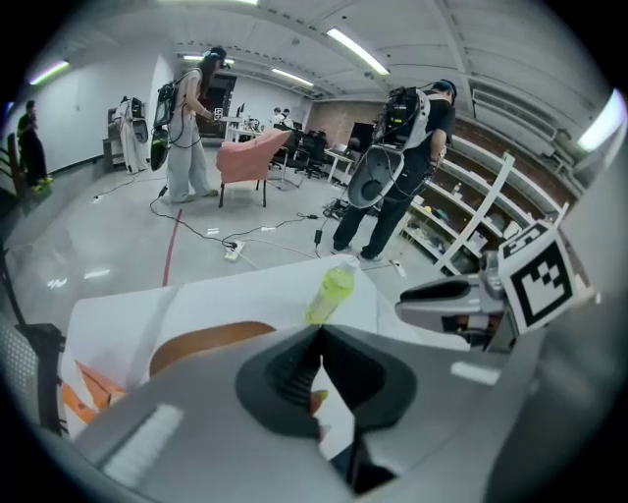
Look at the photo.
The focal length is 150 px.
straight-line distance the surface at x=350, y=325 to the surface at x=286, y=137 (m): 1.68
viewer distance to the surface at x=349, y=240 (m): 1.37
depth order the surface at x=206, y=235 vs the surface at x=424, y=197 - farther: surface at x=424, y=197
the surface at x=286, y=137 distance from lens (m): 1.27
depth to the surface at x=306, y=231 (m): 1.51
